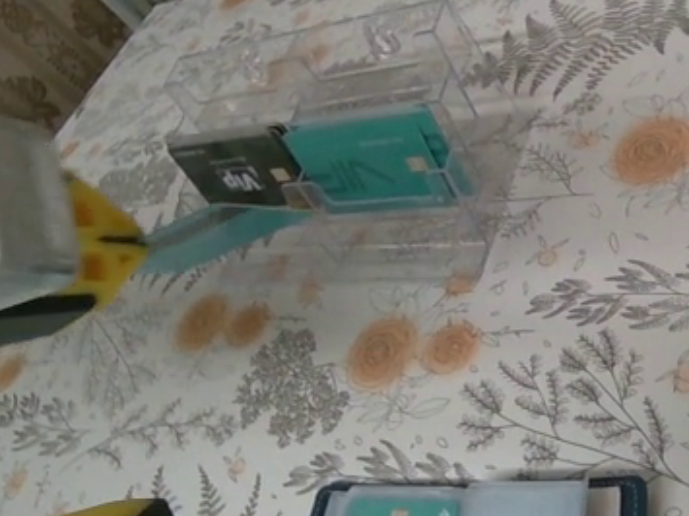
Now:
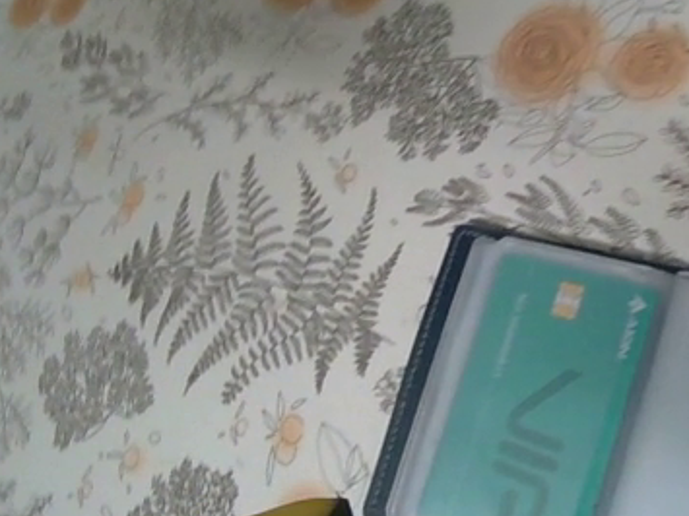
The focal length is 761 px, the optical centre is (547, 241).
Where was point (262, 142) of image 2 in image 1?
[170, 455]
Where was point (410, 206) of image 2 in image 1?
[286, 482]
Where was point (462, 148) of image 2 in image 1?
[324, 430]
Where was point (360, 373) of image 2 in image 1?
out of view
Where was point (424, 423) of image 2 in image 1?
out of view
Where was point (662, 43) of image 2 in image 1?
[457, 333]
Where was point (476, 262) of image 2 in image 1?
[332, 511]
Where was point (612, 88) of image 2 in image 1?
[425, 369]
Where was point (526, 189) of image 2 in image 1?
[371, 451]
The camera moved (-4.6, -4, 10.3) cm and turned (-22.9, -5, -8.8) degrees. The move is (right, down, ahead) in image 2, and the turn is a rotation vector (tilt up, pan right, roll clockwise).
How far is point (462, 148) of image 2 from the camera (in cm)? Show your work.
In image 1: (324, 430)
Lens distortion: small
With the camera's turn undone = (324, 430) rotated by (22.9, 5, 8.8) degrees = (395, 91)
Shift in x = 395 - 462 = -67 px
Pixels from centre = 395 - 547 = -152 px
Depth = (focal length * move right - pixels from centre * move ahead) / shift = (761 * (-4.6) - (-152) * 10.3) / (-67) = (-3500.6 - (-1565.6)) / (-67) = -1935 / (-67) = 28.9 cm
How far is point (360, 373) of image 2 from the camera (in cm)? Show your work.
In image 1: out of view, so can't triangulate
Depth ≈ 26.8 cm
